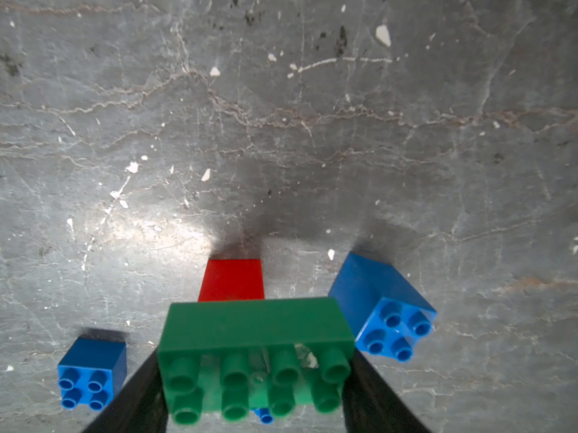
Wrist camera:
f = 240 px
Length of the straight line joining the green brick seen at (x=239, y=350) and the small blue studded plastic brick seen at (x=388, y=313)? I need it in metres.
approx. 0.078 m
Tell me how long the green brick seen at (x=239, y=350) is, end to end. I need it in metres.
approx. 0.059 m
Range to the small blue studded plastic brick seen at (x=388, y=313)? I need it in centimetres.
approx. 11.3 cm
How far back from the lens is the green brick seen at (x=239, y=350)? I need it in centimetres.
approx. 7.2 cm
